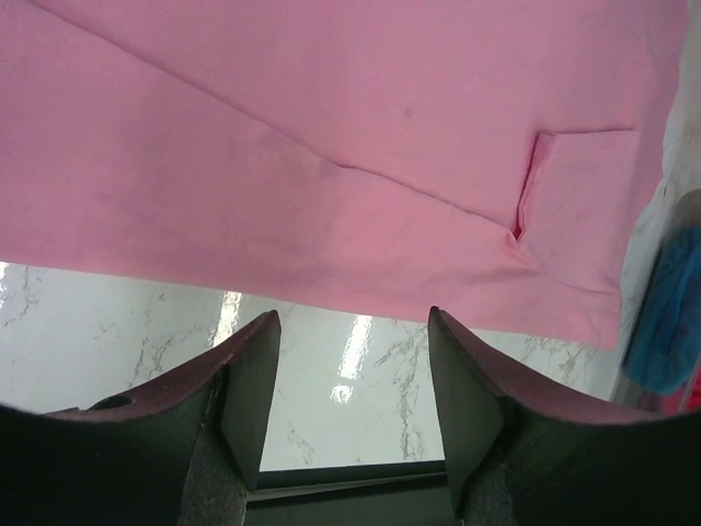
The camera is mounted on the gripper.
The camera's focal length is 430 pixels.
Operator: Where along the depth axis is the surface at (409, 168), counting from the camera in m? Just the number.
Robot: 0.328
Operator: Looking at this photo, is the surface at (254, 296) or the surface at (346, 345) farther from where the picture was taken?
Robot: surface at (346, 345)
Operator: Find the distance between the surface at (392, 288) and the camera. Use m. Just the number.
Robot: 0.346
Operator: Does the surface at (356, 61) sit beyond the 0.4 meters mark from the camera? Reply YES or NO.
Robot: NO.
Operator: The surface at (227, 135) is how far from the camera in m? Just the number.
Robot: 0.255
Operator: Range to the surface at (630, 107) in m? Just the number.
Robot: 0.465
